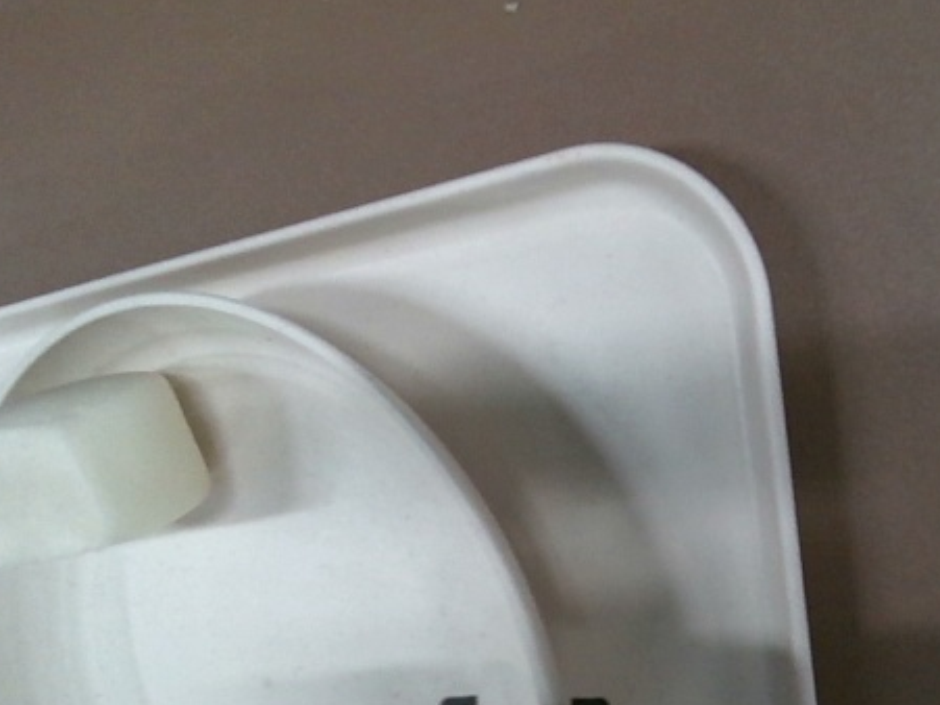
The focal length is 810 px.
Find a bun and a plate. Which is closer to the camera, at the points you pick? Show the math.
Bun: at (69, 468), depth ≈ 17.9 cm
Plate: at (217, 678), depth ≈ 22.5 cm
Comparison: 17.9 < 22.5
Closer to the camera: bun
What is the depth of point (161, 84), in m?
0.212
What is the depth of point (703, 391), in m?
0.151
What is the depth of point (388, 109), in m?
0.181
